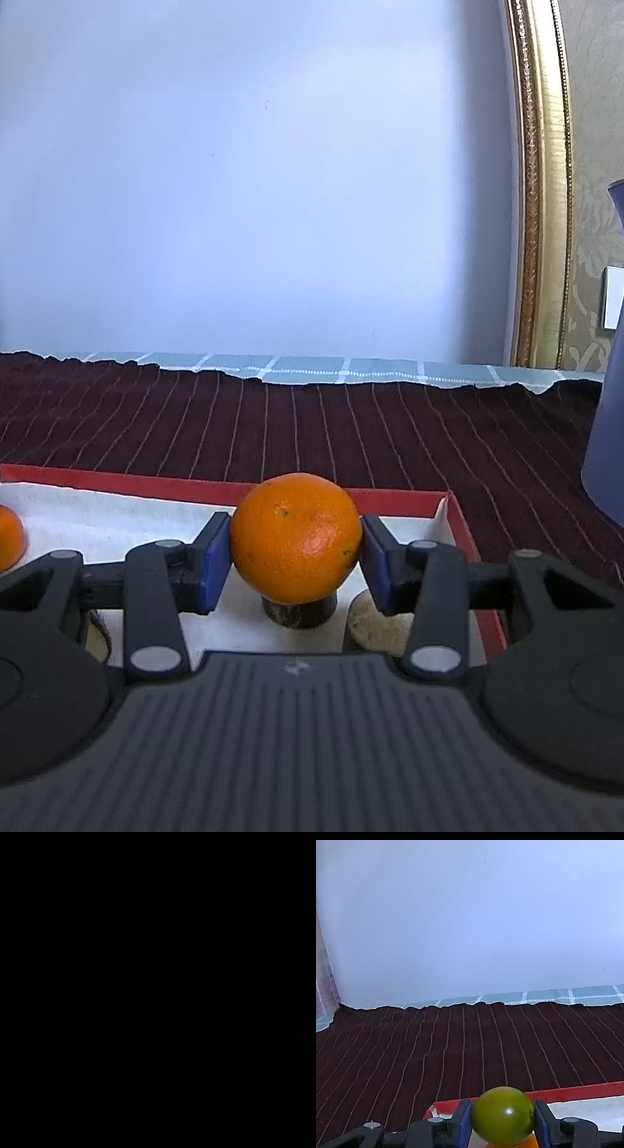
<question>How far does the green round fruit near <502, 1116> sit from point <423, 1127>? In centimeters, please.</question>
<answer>4.7</answer>
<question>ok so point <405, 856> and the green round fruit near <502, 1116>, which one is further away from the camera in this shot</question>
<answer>point <405, 856></answer>
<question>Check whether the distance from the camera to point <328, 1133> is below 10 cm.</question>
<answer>no</answer>
